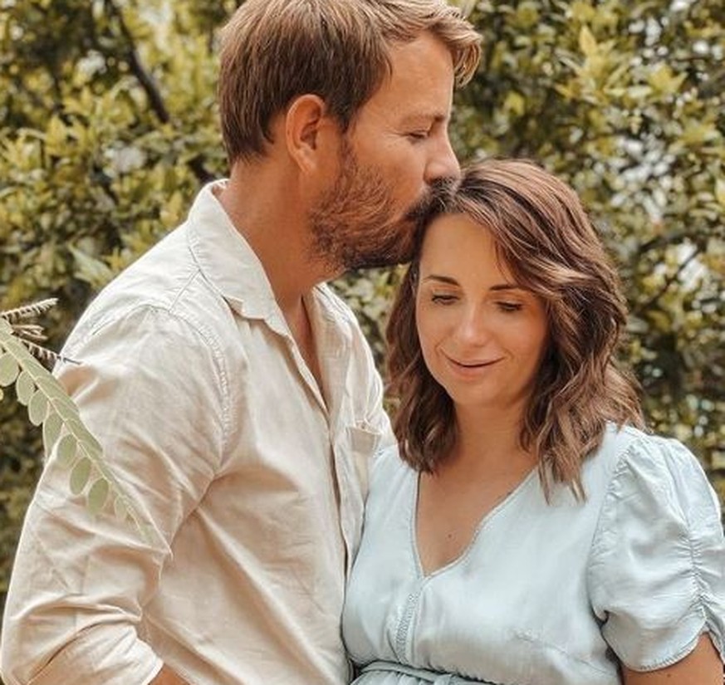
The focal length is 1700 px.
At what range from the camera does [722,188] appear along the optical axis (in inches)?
151

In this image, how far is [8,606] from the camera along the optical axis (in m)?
2.28

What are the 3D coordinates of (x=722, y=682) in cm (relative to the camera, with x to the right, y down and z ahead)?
(52, 49, 245)

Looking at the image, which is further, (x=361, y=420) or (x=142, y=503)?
(x=361, y=420)

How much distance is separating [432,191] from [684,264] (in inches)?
70.2

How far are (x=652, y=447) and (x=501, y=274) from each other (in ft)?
1.11

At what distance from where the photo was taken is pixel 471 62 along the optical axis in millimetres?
2668

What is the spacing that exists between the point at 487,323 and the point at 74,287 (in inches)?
70.4

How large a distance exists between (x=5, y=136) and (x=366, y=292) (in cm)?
126

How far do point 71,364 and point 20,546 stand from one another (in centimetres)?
26

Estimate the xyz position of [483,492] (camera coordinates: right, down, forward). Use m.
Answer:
(0.19, 0.23, 2.63)

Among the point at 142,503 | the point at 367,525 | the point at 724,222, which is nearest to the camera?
the point at 142,503

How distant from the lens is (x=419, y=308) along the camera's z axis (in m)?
2.64

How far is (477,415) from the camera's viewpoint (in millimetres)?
2664

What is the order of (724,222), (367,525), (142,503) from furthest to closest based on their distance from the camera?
1. (724,222)
2. (367,525)
3. (142,503)

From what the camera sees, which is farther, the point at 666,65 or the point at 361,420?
the point at 666,65

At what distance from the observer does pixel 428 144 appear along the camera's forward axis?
2.54 meters

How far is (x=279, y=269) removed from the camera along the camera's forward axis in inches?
102

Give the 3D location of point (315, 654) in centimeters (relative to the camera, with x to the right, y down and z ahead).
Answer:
(-7, 46, 249)

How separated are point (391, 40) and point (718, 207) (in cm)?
163

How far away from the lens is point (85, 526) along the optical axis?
2.19m

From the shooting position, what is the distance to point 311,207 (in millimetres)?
2508

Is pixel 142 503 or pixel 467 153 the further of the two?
pixel 467 153
